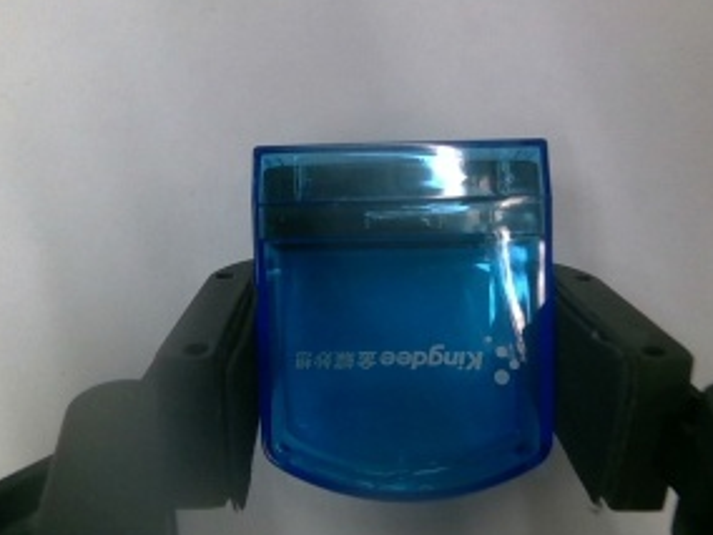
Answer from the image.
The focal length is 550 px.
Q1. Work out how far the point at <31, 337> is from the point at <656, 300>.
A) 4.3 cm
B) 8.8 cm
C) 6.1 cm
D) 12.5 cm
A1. D)

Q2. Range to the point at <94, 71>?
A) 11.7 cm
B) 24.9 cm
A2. A)

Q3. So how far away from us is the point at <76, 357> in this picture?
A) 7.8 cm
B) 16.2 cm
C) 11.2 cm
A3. C)

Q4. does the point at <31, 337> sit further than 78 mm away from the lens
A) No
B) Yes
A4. B)

